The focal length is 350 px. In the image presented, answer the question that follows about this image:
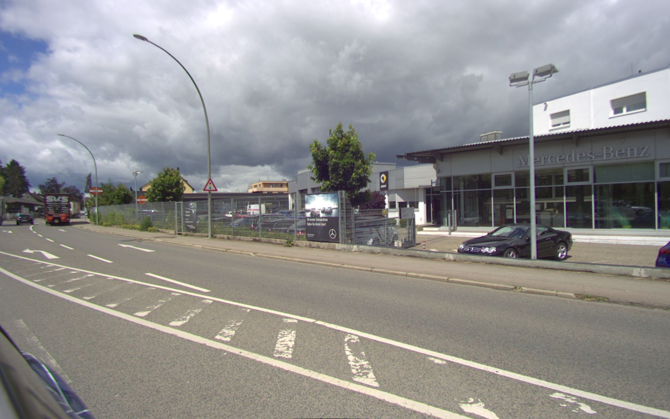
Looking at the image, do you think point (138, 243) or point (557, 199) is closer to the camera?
point (138, 243)

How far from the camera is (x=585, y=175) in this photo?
1785cm

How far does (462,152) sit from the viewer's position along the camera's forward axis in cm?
2154

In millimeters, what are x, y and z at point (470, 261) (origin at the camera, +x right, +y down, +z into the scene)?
(3819, 1397, 9464)

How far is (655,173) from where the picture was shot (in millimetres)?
16431

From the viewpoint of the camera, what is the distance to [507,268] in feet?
27.9

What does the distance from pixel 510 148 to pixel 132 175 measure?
103 ft

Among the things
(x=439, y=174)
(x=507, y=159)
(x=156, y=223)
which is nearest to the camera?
(x=507, y=159)

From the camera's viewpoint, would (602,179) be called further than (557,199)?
No

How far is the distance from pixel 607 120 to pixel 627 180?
1294 cm

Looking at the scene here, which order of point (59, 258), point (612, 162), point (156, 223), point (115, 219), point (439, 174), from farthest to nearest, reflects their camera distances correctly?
point (115, 219) → point (156, 223) → point (439, 174) → point (612, 162) → point (59, 258)

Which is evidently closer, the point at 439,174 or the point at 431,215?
the point at 439,174

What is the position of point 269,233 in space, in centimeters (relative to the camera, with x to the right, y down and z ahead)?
(-283, 113, 1647)

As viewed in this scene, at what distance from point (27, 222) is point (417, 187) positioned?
163ft

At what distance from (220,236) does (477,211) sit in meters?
20.2

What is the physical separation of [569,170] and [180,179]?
29656 mm

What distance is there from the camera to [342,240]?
12862 millimetres

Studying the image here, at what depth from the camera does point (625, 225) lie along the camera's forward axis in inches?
676

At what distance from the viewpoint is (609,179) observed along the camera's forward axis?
17479 mm

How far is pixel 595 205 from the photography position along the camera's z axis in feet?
57.8

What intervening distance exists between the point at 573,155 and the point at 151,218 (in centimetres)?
2784

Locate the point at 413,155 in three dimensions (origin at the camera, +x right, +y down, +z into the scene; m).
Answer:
(5.40, -3.33, 22.50)

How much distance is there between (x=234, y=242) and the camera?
17197 millimetres
